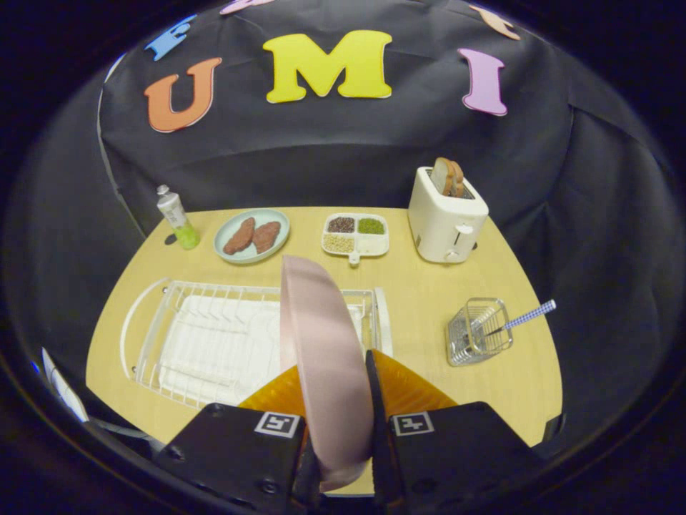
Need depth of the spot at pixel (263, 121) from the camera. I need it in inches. About 20.8 inches.
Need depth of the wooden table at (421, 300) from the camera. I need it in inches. About 17.4 inches.
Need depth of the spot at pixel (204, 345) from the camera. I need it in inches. About 13.6 inches.
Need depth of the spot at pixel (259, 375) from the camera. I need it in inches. About 12.4 inches.
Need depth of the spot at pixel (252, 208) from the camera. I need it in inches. About 29.7 inches.
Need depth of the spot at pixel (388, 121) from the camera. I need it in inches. About 21.2 inches.
